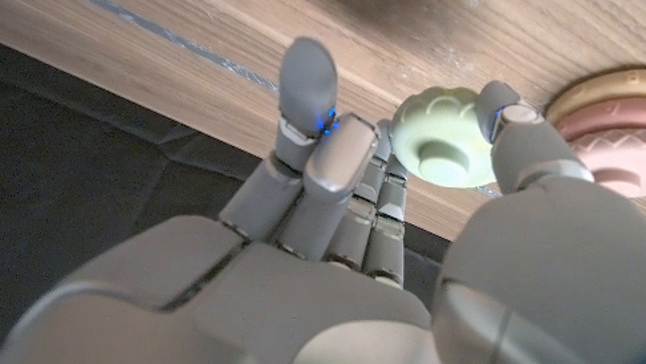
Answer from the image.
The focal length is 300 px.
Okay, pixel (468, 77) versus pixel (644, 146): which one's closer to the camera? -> Pixel (644, 146).
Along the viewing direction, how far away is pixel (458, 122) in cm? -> 11.8cm.
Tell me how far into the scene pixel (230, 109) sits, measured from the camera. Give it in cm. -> 44.9cm.
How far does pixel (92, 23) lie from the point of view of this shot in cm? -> 38.4cm.
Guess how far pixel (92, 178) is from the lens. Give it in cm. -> 53.3cm.
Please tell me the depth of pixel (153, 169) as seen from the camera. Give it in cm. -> 55.3cm.
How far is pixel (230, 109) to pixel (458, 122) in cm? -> 38.6cm.
